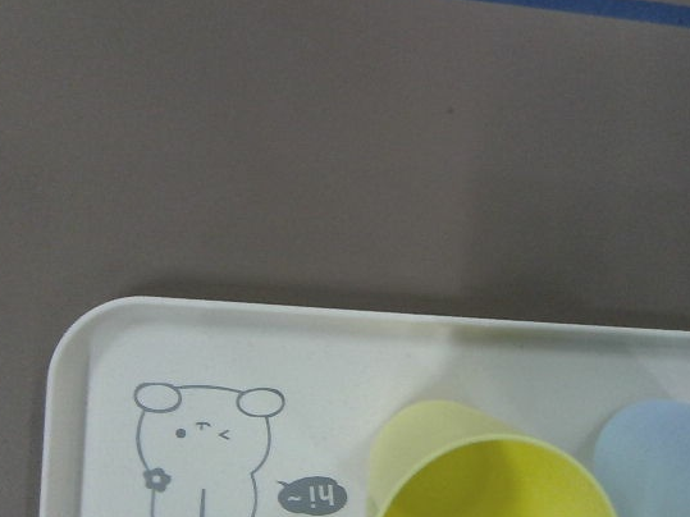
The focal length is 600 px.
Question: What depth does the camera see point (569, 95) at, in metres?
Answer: 0.259

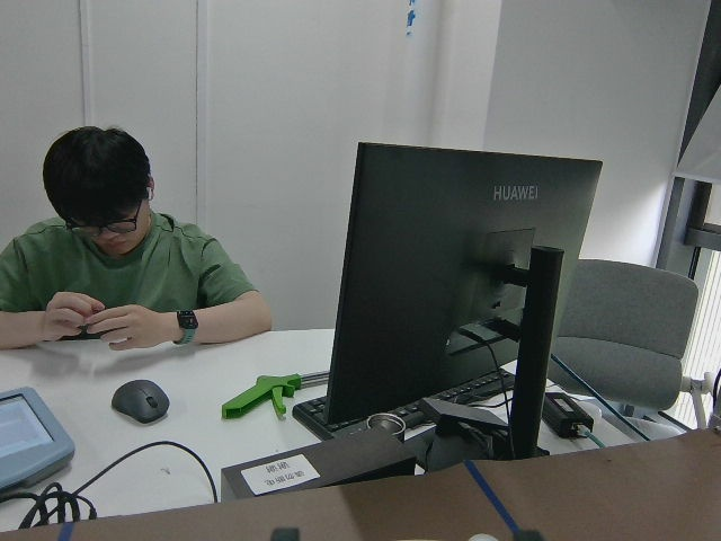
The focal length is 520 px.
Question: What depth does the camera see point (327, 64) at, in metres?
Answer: 2.282

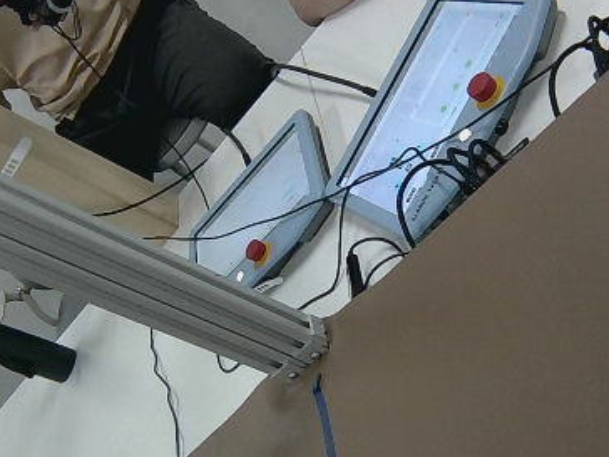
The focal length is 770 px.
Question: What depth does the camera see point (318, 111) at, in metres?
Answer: 1.154

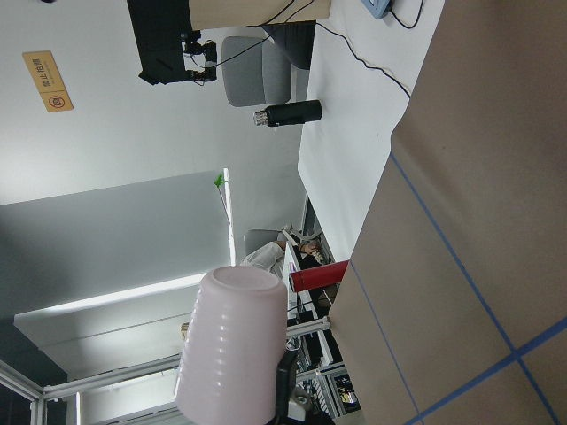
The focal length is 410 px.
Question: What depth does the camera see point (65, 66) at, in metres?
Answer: 2.395

